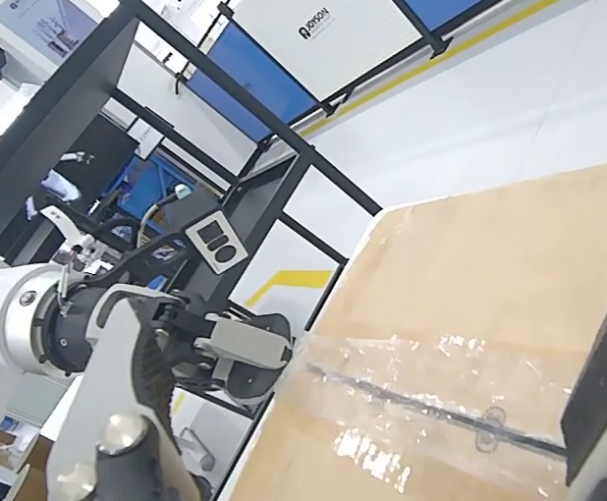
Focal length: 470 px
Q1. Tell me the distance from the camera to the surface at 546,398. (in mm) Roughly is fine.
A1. 136

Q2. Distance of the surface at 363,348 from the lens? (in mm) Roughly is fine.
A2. 236

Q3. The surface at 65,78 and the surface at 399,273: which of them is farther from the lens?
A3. surface at 65,78

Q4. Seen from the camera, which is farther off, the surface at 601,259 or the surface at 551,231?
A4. surface at 551,231

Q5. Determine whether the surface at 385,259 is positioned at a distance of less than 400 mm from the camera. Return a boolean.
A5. True

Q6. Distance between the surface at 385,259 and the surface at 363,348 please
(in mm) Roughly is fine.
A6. 60

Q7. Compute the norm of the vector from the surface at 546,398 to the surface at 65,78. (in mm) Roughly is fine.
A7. 734

